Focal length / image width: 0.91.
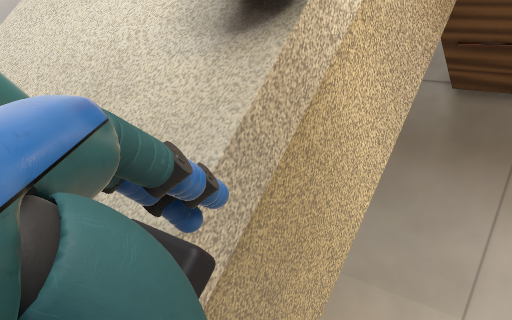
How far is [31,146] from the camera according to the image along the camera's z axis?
90 mm

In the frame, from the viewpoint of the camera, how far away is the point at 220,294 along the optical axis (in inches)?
19.17

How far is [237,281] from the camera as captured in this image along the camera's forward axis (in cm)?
50.6

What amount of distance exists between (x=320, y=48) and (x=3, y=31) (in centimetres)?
61.8

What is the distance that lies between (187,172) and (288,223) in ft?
1.33

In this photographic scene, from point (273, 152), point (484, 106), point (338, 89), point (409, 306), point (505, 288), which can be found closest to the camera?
point (273, 152)

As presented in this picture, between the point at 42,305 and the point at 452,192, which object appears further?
the point at 452,192

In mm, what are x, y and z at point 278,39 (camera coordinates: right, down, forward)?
(22, -117, 452)

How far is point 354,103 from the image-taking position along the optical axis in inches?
25.21

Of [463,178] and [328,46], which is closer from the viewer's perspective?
[328,46]

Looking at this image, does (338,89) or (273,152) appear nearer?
(273,152)

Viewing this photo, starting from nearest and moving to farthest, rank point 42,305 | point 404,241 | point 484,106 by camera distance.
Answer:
point 42,305 → point 404,241 → point 484,106

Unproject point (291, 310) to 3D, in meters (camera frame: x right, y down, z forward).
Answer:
(0.046, 0.197, 0.609)

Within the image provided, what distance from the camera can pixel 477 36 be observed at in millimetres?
1065

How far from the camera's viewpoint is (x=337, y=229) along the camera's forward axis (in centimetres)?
67.0

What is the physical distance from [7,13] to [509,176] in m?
1.12

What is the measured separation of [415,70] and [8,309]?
802 millimetres

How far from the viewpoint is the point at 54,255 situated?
3.10 inches

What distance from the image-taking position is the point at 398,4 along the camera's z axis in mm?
691

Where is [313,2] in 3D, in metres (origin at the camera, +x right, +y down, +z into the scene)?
(0.058, -0.159, 0.469)

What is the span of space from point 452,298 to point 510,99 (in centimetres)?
52.9

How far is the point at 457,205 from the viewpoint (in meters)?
1.09

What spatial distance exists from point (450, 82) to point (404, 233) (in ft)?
1.50
